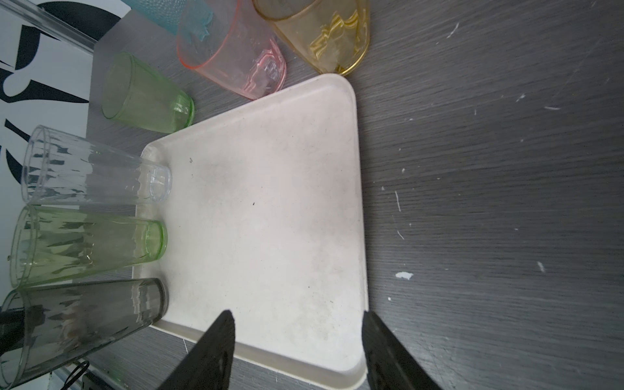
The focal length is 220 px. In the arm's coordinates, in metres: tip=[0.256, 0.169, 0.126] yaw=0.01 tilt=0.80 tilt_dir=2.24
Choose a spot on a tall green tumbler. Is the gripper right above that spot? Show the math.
Tall green tumbler: at (87, 243)
Where the gripper would land: (372, 276)
Gap right in the picture: about -0.288 m
Gap up in the picture: about 0.019 m
Picture right, in the arm's axes = (cos(yaw), sin(yaw)) = (cos(0.01), sin(0.01)) = (1.000, 0.010)
Picture up, in the arm's axes = (-sin(yaw), cos(yaw)) = (-0.010, 1.000)
Move = gap right * picture right + gap up * picture up = -0.288 * (1.000, 0.010) + 0.019 * (-0.010, 1.000) = (-0.288, 0.016) m
Goal = tip + move = (0.256, 0.169) + (-0.288, 0.016) = (-0.032, 0.185) m
Distance to move = sqrt((-0.288)^2 + 0.016^2) = 0.288 m
Lined up (within 0.02 m)? 0.288 >= 0.02, so no
